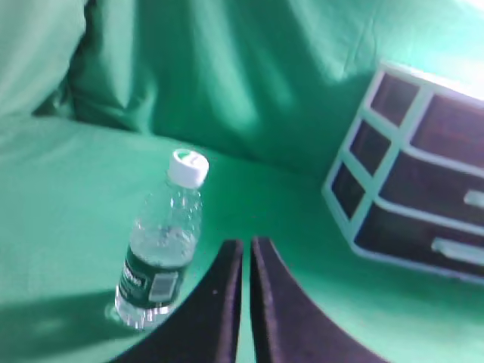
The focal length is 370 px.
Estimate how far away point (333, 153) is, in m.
0.805
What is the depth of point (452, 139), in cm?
54.1
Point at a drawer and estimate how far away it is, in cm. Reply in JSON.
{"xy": [419, 184], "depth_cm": 56.8}
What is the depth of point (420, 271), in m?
0.625
